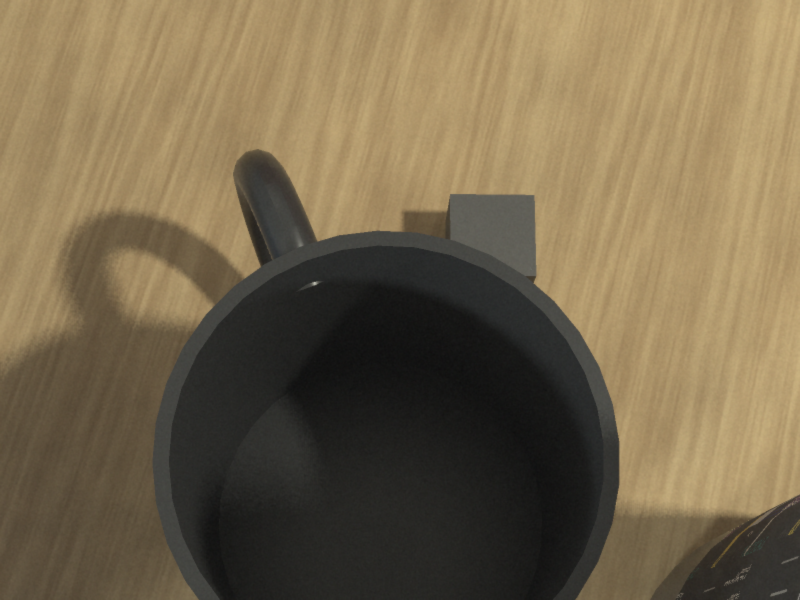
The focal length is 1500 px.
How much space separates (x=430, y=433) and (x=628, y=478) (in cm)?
5.1

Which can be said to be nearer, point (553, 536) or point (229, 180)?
point (553, 536)

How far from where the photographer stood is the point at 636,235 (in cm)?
39.6

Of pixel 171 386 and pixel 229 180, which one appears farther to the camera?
pixel 229 180

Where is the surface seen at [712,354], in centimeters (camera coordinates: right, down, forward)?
(8.1, 1.4, 38.8)

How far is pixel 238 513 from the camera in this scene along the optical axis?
0.370 metres

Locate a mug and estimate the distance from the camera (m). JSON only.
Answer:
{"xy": [381, 423], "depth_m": 0.377}

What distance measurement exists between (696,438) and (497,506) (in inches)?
2.15

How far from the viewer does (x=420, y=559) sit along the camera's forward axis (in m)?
0.368

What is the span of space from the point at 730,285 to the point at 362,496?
0.112 meters

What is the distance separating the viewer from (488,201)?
0.375 metres

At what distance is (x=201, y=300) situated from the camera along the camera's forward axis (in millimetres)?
389

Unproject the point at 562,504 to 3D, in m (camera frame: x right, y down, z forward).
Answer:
(0.036, 0.045, 0.333)

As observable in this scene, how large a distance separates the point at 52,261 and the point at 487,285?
14.5cm

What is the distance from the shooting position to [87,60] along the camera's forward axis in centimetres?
40.6

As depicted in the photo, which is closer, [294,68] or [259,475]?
[259,475]

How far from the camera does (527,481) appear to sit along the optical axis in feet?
1.227

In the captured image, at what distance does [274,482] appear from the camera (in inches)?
14.66
